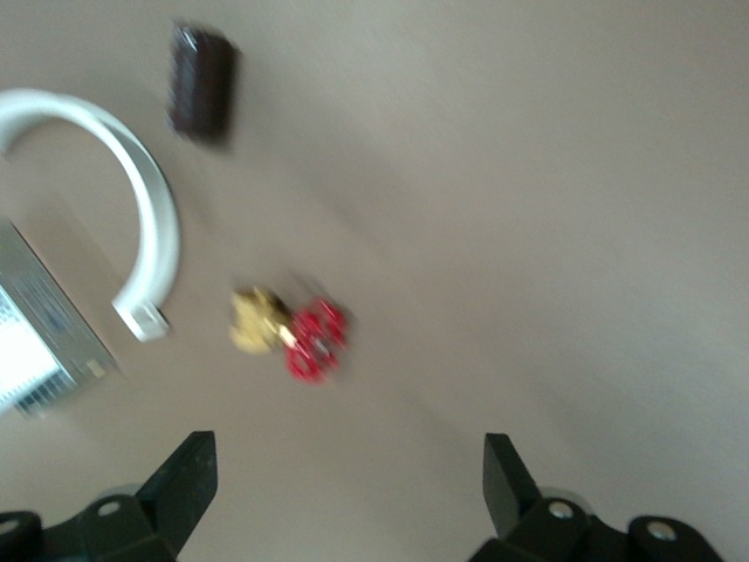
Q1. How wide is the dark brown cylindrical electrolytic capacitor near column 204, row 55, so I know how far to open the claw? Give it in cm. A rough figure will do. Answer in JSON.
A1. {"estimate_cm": 3}

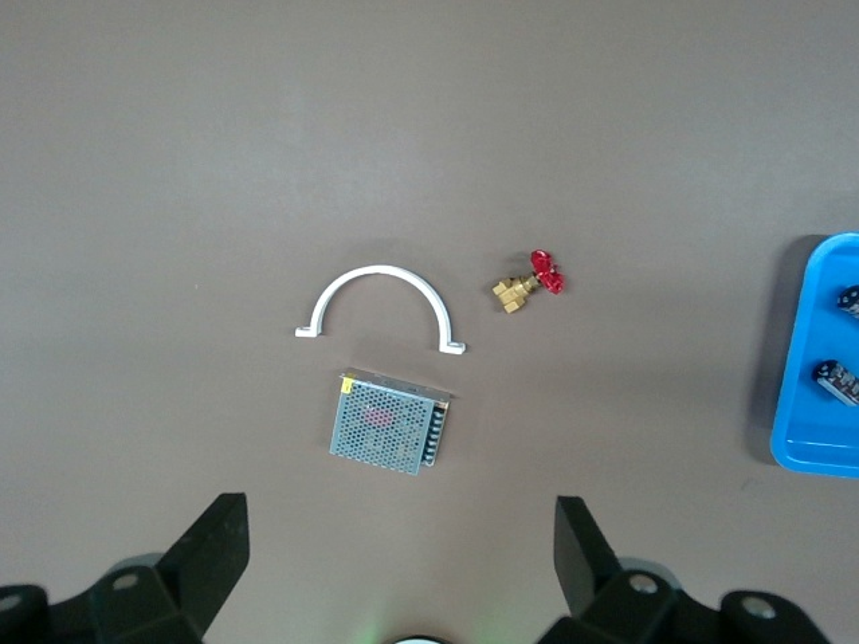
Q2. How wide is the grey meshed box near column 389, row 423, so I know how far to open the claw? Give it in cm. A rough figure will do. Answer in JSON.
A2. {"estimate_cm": 13}

